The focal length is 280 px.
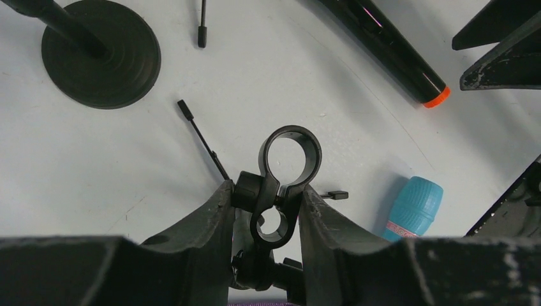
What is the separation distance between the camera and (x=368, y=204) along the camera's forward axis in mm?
334

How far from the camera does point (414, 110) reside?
342mm

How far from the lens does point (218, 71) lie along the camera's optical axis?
30.5 centimetres

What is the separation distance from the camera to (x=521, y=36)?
176 mm

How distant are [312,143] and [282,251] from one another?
221mm

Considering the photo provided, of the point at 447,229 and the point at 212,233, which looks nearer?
the point at 212,233

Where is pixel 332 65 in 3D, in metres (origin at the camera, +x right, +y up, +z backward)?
(0.071, 0.104, -0.325)

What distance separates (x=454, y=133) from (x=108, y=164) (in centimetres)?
41.5

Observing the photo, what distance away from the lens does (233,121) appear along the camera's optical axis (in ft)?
1.010

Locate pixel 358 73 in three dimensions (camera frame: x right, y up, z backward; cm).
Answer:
(10.3, 9.6, -33.0)

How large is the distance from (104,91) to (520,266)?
0.324m

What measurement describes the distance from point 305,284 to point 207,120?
226 mm

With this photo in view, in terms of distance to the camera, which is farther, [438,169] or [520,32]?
[438,169]

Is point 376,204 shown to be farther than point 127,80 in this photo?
Yes

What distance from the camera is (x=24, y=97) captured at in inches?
10.84

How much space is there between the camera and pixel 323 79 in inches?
12.73

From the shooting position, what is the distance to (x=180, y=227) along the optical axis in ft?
0.284

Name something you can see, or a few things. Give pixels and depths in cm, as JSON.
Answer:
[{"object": "black microphone", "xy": [389, 48], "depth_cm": 30.4}, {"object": "turquoise microphone", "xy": [413, 207], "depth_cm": 30.1}]
